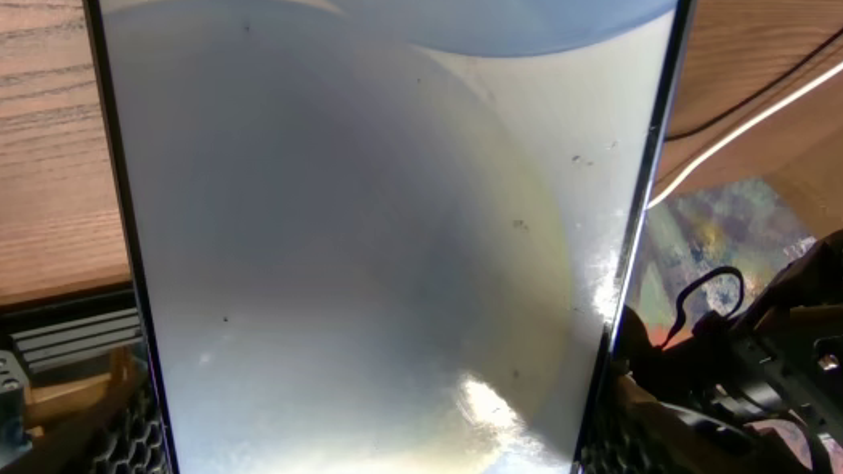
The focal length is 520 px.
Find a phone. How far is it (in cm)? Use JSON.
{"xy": [387, 87], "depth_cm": 7.2}
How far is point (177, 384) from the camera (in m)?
0.088
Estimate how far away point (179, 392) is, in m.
0.089
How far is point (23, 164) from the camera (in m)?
0.220
